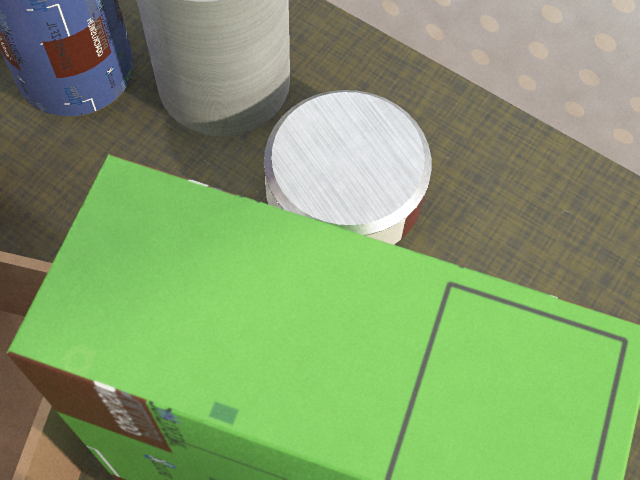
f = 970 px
Q1. The spot at (214,425) or the can near (349,164), farther from camera? Tell me briefly.
A1. Farther: the can near (349,164)

Q2. Estimate the real-world distance between the can near (349,164) and the spot at (484,478). Use centimeters. Roughly is fine. Answer in a sentence.
A2. My estimate is 26 cm.

Q3. i need the depth for the spot at (381,162)
Use centimeters. Roughly is fine. Tell me briefly.
A3. 49 cm, roughly.

Q4. Give me the range from the camera to the spot at (163,333). Use centimeters. Roughly is fine. Tell me briefly.
A4. Maybe 26 cm.

Q5. What's the camera depth reading for the spot at (303,192) (centimeters)? Roughly is fine. Answer in a sentence.
A5. The spot at (303,192) sits about 48 cm away.

Q6. Next, the distance between the spot at (214,425) and the spot at (381,162). Use centimeters. Roughly is fine. Tell me briefly.
A6. Around 26 cm.

Q7. Please determine how far apart the spot at (3,72) and the spot at (434,138) are. Use centimeters. Roughly is fine. Tell me briefly.
A7. Approximately 25 cm.

Q8. depth of the spot at (434,138)
Use centimeters. Roughly is fine. Answer in a sentence.
A8. The spot at (434,138) sits about 53 cm away.

